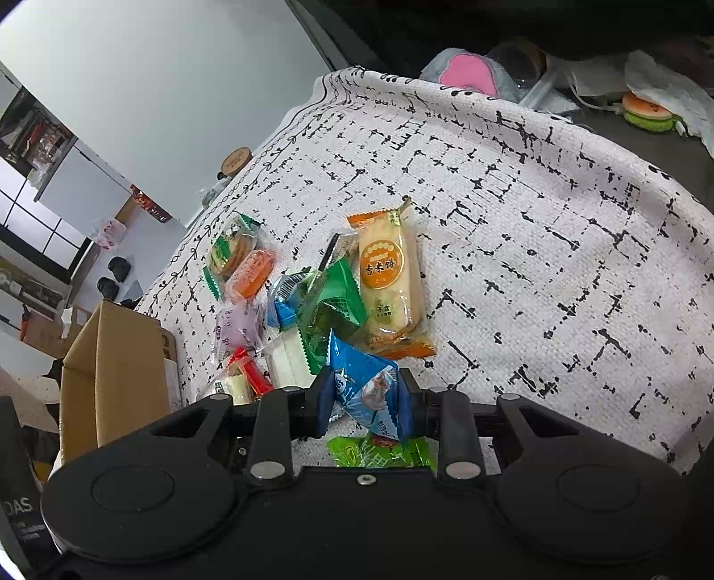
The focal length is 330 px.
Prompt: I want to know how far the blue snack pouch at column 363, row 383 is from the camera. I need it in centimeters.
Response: 12.9 cm

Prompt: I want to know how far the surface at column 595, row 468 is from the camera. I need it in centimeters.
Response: 4.8 cm

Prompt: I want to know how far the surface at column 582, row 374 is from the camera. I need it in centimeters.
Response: 14.3 cm

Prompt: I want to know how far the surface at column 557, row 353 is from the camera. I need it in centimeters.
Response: 15.4 cm

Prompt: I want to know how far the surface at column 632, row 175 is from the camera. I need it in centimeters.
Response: 13.4 cm

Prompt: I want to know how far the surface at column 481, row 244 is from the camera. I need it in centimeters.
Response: 20.9 cm

